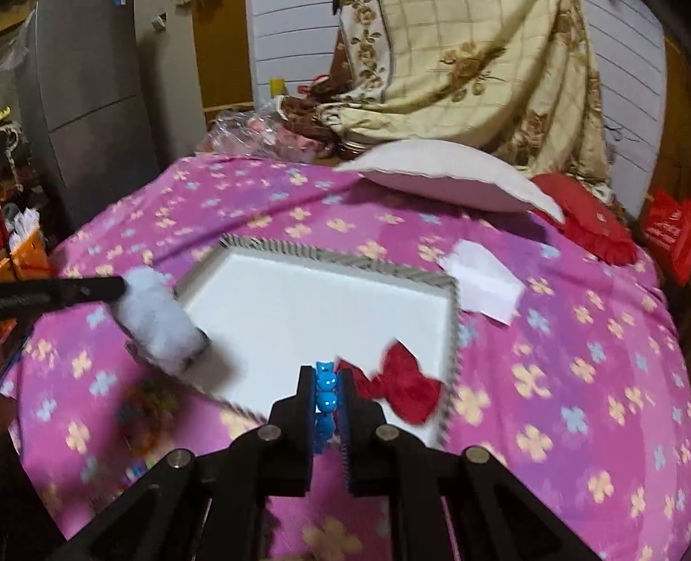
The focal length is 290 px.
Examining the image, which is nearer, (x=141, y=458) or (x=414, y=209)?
(x=141, y=458)

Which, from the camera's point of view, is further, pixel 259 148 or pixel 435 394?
pixel 259 148

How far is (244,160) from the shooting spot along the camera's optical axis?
79.1 centimetres

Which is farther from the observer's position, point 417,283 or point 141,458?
point 417,283

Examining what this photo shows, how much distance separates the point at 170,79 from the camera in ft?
3.750

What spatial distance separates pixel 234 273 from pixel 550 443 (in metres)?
0.446

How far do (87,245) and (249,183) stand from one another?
16.84 inches

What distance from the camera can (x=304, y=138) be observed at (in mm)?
845

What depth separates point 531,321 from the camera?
33.6 cm

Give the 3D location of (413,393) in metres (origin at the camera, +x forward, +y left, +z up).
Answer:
(0.237, -0.061, -0.098)

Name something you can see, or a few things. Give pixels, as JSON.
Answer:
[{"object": "bright blue beaded bracelet", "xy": [324, 391]}]

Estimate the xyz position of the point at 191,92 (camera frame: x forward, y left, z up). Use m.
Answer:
(1.169, 0.793, 1.038)

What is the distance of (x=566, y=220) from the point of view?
1.704 ft

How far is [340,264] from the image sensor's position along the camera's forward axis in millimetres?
379

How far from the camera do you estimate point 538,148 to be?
2.363 ft

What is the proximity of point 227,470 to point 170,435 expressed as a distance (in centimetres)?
23.2

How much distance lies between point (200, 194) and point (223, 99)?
887 mm

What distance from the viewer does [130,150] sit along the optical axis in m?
1.035
